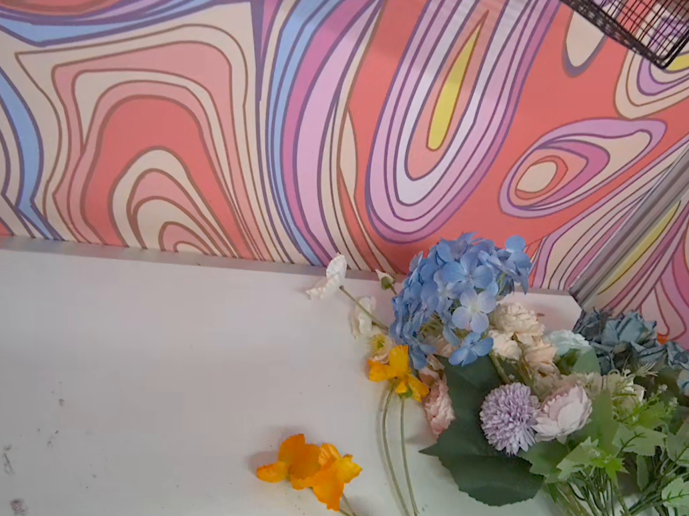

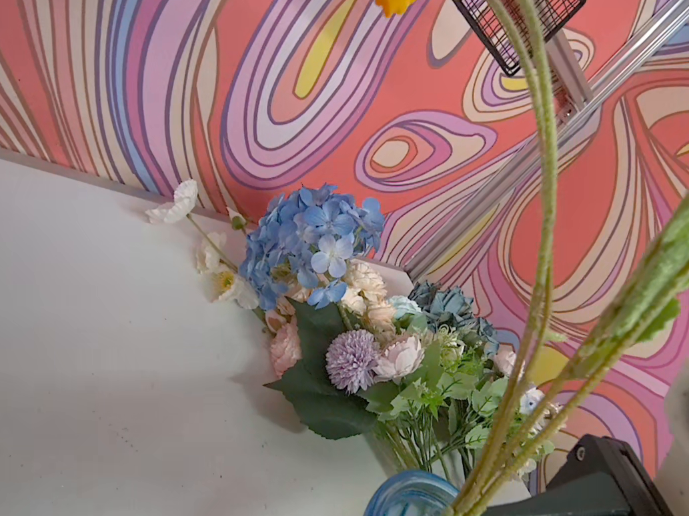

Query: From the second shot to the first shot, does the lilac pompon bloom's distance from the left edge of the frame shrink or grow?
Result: grow
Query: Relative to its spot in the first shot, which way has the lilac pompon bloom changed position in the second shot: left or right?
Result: left
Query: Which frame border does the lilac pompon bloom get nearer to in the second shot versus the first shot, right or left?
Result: left
